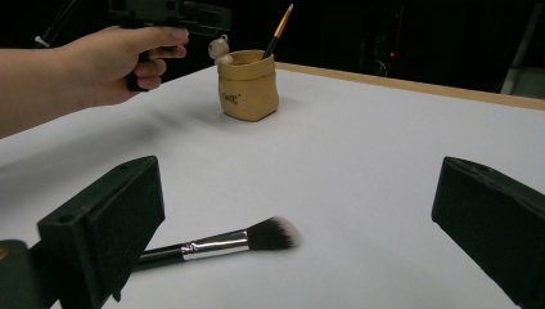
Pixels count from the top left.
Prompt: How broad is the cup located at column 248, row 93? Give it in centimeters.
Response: Maybe 7.5 cm.

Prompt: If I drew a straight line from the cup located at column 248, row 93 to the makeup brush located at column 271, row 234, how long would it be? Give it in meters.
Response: Roughly 0.211 m.

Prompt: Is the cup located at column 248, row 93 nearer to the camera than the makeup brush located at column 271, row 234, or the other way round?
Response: the makeup brush

